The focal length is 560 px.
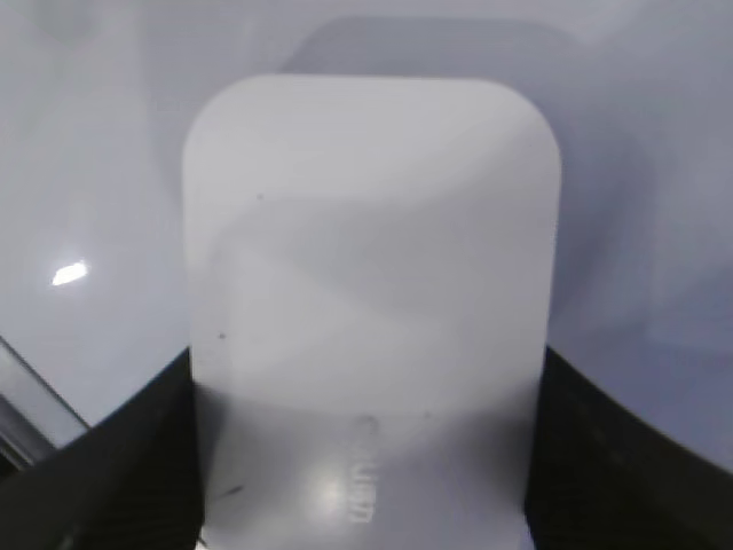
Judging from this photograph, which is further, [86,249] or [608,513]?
[86,249]

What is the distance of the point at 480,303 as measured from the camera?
9.2cm

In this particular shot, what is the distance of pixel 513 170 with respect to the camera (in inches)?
3.48

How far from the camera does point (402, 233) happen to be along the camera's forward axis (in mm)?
91

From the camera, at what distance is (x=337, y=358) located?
94 mm

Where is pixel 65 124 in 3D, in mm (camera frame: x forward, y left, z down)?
(113, 61, -26)

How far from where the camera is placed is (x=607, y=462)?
7.5 cm

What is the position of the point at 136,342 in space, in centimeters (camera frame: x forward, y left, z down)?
(13.0, 5.3, 2.0)

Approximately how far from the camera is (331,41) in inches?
4.16

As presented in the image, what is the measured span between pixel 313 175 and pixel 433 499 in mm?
59

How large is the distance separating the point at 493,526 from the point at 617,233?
0.061m

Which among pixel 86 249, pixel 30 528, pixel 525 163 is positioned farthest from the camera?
pixel 86 249

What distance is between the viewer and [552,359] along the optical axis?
100 millimetres

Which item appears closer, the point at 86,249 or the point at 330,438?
the point at 330,438

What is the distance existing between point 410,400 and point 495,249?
29 mm

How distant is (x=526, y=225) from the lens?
3.54 inches

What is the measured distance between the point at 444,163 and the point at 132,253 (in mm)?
74

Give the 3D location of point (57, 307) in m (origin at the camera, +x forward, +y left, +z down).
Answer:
(0.128, 0.070, 0.012)

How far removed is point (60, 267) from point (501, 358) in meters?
0.096

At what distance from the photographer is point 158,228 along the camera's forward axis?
121mm

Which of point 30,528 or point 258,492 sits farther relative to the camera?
point 258,492

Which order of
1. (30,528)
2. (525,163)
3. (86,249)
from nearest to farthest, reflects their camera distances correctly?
(30,528) < (525,163) < (86,249)
